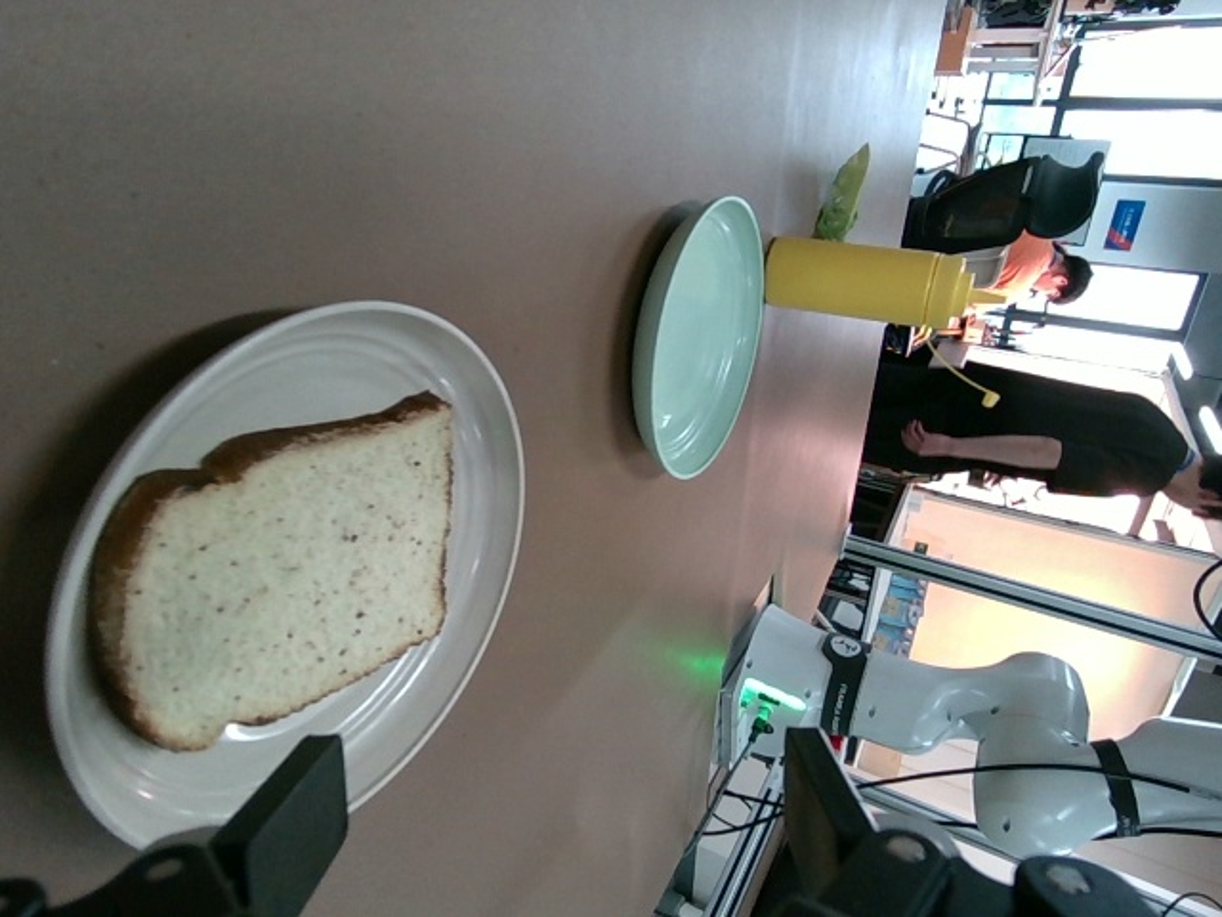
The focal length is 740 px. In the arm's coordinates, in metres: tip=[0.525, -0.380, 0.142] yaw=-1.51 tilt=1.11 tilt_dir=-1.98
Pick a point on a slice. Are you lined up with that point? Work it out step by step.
Slice: at (264, 574)
Going straight down, the gripper lands at: (204, 578)
Offset right in the image ≈ 0.018 m
Offset up in the image ≈ -0.011 m
Image right, in the arm's axes = (cos(yaw), sin(yaw)) = (cos(-1.51), sin(-1.51)) = (0.061, -0.998)
Image up, in the arm's axes = (-sin(yaw), cos(yaw)) = (0.998, 0.061)
Move = offset right × image right + offset up × image up = 0.018 × (0.061, -0.998) + (-0.011) × (0.998, 0.061) = (-0.010, -0.019) m
Target = tip + move = (0.525, -0.380) + (-0.010, -0.019) = (0.515, -0.399) m
Length of the move = √((-0.010)² + (-0.019)²) = 0.021 m
Lined up (within 0.02 m)? 0.021 ≥ 0.02, so no
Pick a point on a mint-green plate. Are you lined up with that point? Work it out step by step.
Mint-green plate: at (701, 310)
Going straight down, the gripper lands at: (204, 578)
Offset right in the image ≈ 0.410 m
Offset up in the image ≈ -0.035 m (measured in the arm's xy plane; from this camera angle, the point appears above the landing spot)
Image right, in the arm's axes = (cos(yaw), sin(yaw)) = (cos(-1.51), sin(-1.51)) = (0.061, -0.998)
Image up, in the arm's axes = (-sin(yaw), cos(yaw)) = (0.998, 0.061)
Move = offset right × image right + offset up × image up = 0.410 × (0.061, -0.998) + (-0.035) × (0.998, 0.061) = (-0.010, -0.411) m
Target = tip + move = (0.525, -0.380) + (-0.010, -0.411) = (0.515, -0.791) m
Length of the move = √((-0.010)² + (-0.411)²) = 0.411 m
Lined up (within 0.02 m)? 0.411 ≥ 0.02, so no
